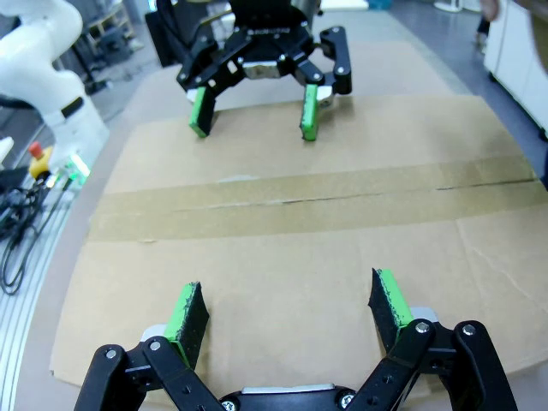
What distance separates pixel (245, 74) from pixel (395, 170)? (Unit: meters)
0.159 metres

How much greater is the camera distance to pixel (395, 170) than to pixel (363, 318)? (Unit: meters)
0.061 metres

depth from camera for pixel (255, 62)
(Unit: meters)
0.249 metres

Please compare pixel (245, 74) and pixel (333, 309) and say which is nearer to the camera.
pixel (333, 309)

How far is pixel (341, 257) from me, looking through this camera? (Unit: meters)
0.168 metres

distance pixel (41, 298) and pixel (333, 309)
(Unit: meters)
0.356 metres

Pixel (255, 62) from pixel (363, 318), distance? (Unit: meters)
0.218 metres

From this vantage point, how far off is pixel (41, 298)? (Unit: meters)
0.301 metres

